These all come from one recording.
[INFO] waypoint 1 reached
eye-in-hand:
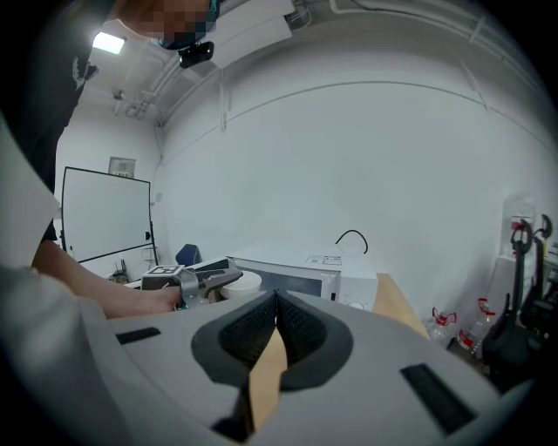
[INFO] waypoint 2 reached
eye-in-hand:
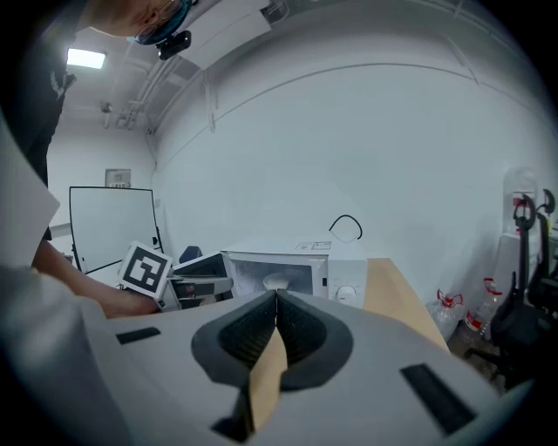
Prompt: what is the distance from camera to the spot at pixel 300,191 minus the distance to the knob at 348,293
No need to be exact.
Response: 58 cm

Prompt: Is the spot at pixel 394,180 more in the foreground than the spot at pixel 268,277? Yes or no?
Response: No

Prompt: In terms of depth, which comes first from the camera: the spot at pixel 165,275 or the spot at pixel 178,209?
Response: The spot at pixel 165,275

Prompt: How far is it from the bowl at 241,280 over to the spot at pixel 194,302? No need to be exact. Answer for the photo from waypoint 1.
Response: 12 cm

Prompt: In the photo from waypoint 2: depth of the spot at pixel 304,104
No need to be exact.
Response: 70 cm

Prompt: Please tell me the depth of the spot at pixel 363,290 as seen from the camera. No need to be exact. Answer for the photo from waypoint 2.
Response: 22 cm

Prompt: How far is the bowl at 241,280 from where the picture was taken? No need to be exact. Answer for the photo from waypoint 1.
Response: 27 cm

